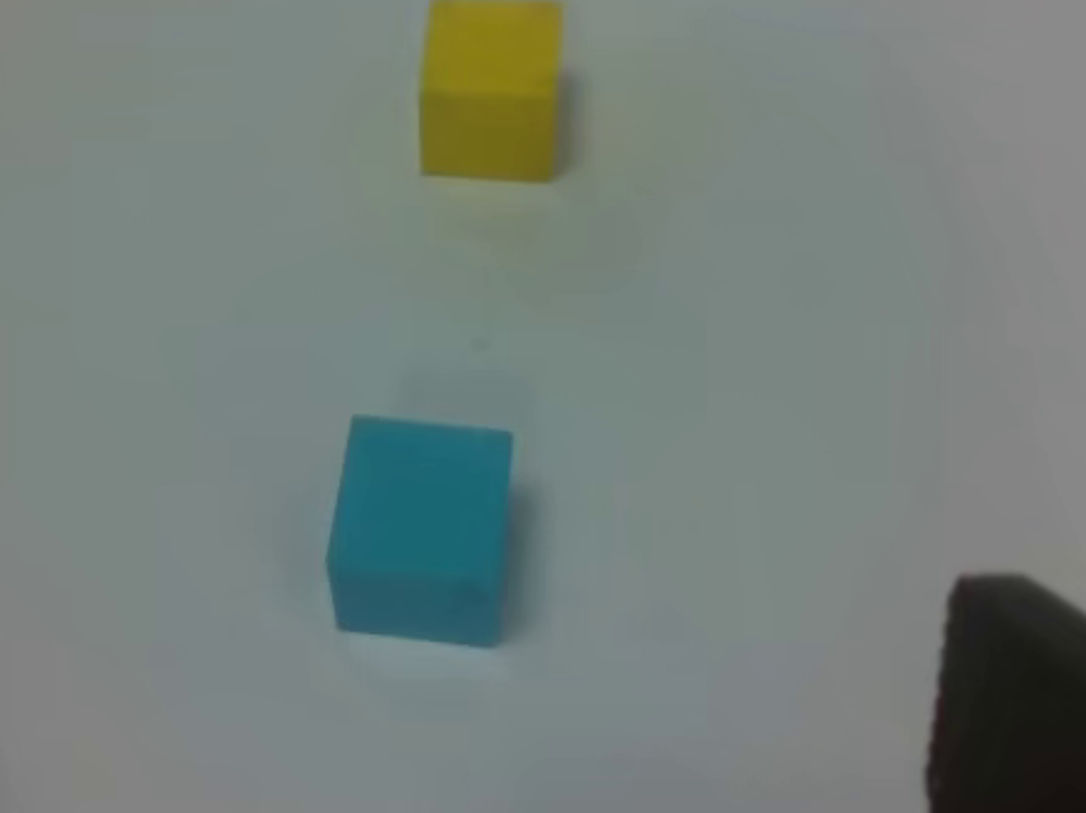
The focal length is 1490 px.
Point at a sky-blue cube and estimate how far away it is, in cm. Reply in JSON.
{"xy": [420, 526], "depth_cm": 34.1}
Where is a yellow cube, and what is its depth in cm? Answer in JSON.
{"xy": [489, 85], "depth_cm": 42.9}
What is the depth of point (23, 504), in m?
0.39
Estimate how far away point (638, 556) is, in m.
0.38
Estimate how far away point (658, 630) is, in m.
0.36
